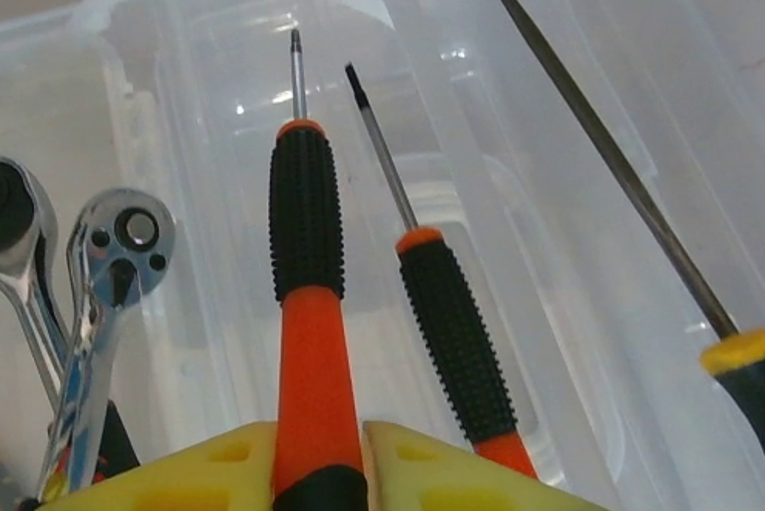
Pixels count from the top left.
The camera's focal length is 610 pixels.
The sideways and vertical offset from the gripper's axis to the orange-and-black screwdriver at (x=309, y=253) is 0.3 centimetres to the left and 2.3 centimetres up.
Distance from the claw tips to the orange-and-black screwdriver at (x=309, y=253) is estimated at 3.2 centimetres.
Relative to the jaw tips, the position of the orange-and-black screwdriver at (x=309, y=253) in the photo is higher.
